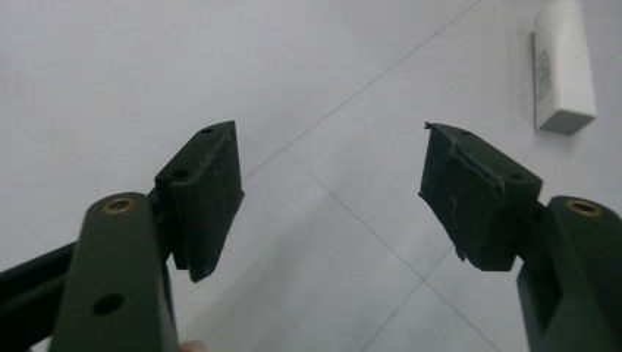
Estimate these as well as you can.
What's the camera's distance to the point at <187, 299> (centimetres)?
The camera is 13.4 cm from the point at <187, 299>.

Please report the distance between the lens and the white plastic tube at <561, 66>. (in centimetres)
Roughly 17.0 cm.

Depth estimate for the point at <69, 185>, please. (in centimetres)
Somewhere near 15.9 cm.

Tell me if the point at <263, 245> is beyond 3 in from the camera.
yes

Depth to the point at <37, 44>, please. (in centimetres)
About 20.7 cm.

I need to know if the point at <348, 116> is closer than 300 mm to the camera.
yes

